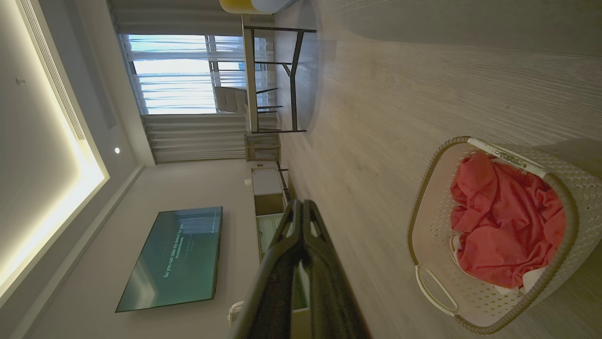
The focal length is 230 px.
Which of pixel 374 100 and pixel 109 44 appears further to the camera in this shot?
pixel 109 44

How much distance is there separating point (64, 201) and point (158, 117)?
1.783 metres

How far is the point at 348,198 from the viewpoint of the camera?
121.6 centimetres

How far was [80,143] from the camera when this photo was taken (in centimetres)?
279.2

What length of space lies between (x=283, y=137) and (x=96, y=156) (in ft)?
7.987

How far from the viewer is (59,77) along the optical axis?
7.824 ft

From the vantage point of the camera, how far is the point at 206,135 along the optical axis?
4.060 m

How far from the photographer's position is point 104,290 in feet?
6.991

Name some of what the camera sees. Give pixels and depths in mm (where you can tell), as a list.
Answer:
- dark-legged table [250, 80]
- wall screen [174, 258]: 2383 mm
- basket [433, 245]: 497 mm

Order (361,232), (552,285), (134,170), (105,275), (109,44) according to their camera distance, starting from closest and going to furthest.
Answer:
(552,285) → (361,232) → (105,275) → (109,44) → (134,170)

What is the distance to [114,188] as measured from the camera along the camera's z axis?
10.979ft

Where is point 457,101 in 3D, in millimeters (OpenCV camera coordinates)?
(365, -153, 530)

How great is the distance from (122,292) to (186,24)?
11.398ft

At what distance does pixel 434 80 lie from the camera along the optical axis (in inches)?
23.28

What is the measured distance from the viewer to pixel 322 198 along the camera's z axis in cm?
167.3

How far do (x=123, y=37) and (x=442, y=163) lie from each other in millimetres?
4426

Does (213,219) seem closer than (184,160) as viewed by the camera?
Yes

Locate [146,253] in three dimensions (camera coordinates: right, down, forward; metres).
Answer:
(-1.633, 0.900, 2.424)
